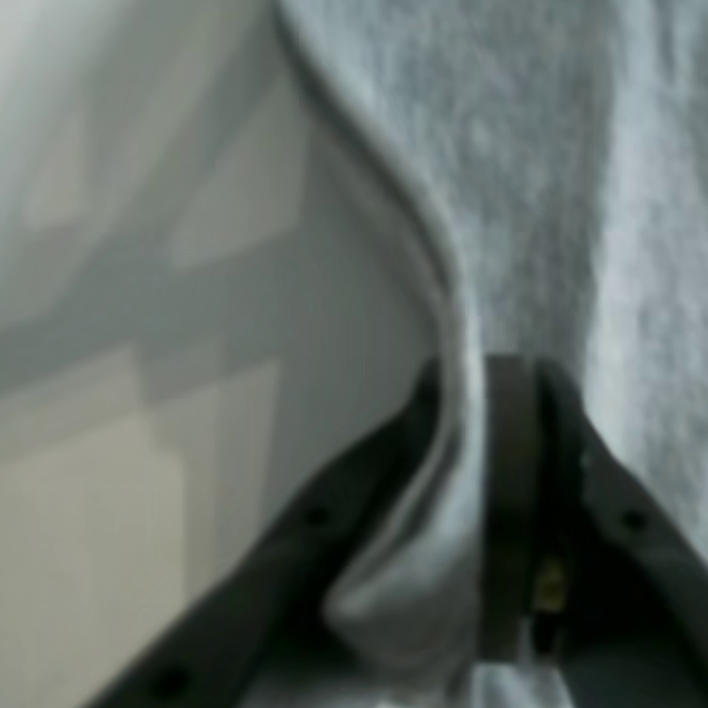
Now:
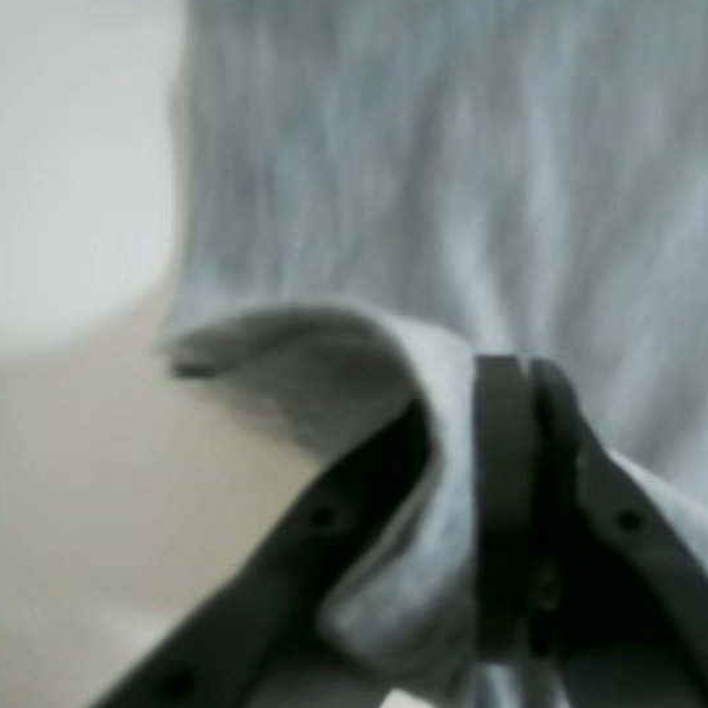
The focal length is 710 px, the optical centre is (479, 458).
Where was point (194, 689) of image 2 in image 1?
on the gripper
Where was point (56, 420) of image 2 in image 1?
out of view
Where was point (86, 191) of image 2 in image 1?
out of view
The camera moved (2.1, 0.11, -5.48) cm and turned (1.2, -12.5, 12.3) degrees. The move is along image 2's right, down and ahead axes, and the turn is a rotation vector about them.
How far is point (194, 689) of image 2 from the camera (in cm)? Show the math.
Match in image 1: it moves with the camera, so can't triangulate
Depth ≈ 6.3 cm
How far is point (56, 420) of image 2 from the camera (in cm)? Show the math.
Match in image 1: out of view, so can't triangulate
Depth ≈ 16.9 cm
